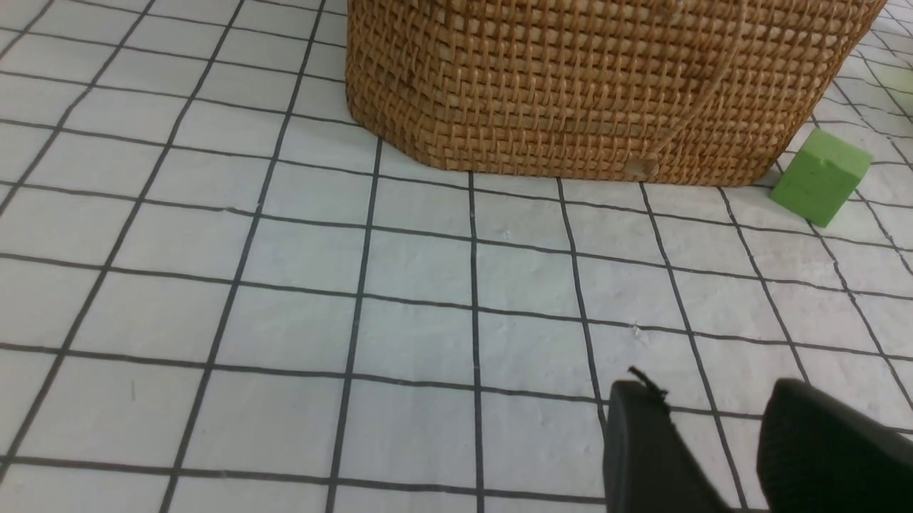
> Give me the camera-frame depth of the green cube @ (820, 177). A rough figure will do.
34 cm
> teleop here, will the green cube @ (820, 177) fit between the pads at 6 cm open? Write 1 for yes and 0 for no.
1
